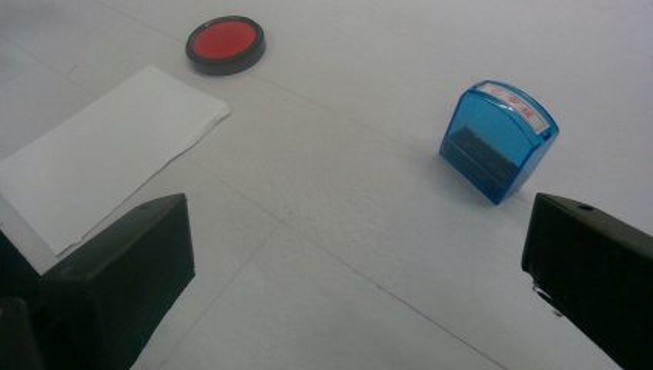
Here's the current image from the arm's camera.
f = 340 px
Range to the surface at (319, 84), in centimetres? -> Somewhere near 26.8cm.
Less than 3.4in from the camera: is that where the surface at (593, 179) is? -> nope
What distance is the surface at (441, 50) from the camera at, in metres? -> Somewhere near 0.280m.
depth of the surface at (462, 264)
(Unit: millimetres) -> I'd say 181mm.
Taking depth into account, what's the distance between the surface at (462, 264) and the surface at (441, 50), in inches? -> My estimate is 7.3in.
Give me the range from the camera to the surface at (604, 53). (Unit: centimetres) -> About 26.3cm.
